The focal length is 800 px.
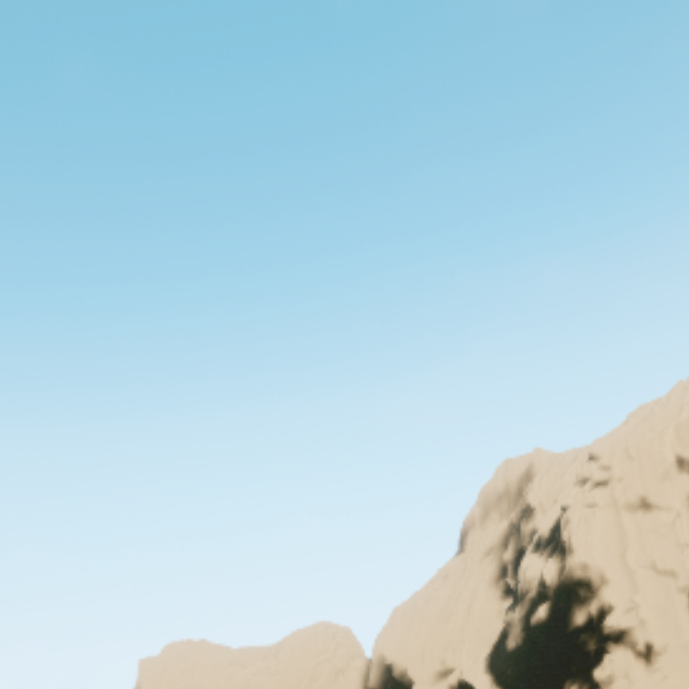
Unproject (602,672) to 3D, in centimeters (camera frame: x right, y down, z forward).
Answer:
(1607, 2069, 4752)

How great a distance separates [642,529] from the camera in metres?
48.9

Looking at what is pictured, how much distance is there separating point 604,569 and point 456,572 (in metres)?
26.1

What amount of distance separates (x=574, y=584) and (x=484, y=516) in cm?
2673

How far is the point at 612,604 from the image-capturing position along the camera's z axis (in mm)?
47799

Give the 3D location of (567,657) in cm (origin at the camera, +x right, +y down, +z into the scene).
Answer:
(1471, 2095, 5049)

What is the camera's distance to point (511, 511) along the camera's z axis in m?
72.5

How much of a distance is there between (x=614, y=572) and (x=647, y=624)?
3687mm

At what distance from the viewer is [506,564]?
213 ft

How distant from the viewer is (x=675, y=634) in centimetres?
4759

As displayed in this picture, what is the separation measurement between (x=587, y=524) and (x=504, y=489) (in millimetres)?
24623

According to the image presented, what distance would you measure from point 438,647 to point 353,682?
12765 millimetres

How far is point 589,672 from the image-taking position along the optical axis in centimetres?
4892

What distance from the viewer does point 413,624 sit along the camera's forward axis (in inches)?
2713

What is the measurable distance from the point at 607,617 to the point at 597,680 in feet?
13.5

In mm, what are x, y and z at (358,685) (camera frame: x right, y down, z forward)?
(1381, 33175, 72770)

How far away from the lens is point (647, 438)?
166ft

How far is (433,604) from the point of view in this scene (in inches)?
2732
